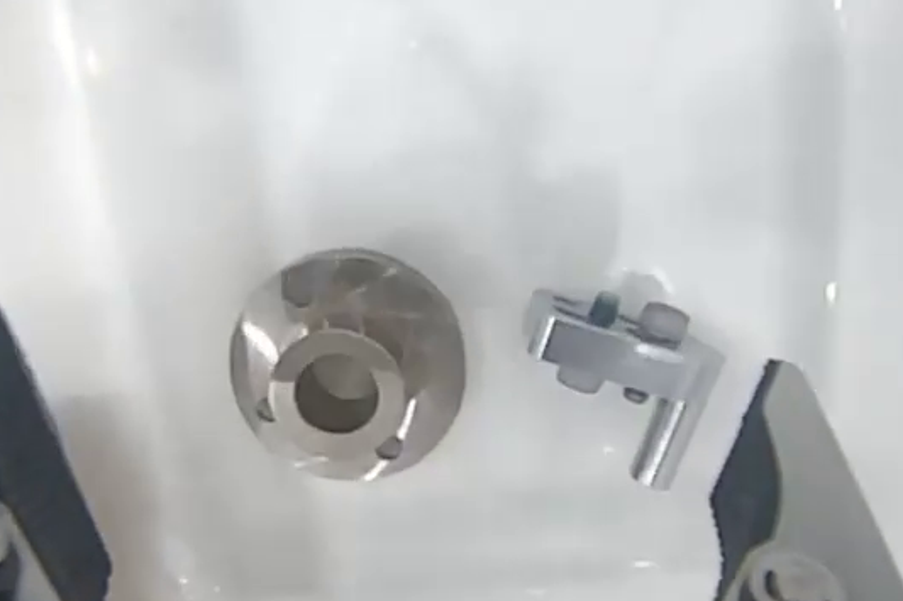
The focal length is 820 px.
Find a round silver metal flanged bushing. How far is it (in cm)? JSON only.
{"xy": [344, 356], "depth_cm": 17.1}
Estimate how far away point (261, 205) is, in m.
0.186
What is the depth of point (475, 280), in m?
0.186
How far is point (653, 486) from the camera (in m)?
0.194
